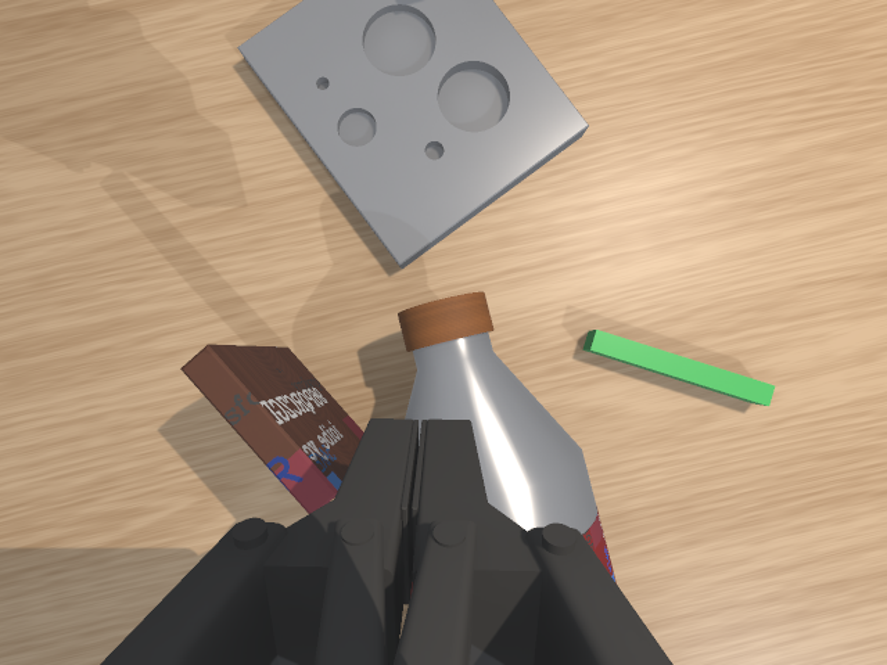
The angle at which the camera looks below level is 88°.
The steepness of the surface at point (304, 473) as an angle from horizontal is 1°.
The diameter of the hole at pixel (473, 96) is 3 centimeters.
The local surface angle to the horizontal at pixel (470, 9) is 0°.
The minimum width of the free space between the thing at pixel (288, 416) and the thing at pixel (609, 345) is 9 centimeters.
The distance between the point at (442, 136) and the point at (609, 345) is 10 centimeters.
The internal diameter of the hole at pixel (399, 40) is 3 centimeters.
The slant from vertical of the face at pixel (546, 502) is 64°.
